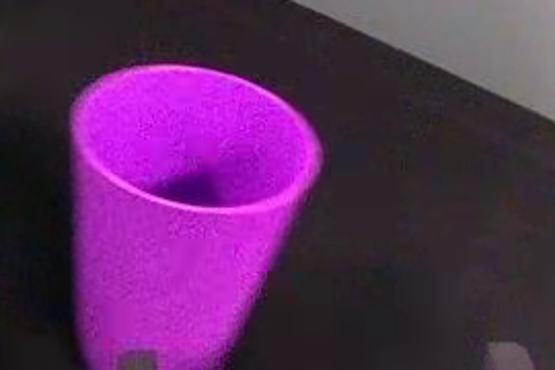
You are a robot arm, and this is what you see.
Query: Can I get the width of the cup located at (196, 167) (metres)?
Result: 0.057 m
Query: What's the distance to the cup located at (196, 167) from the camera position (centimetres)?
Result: 25.4 cm
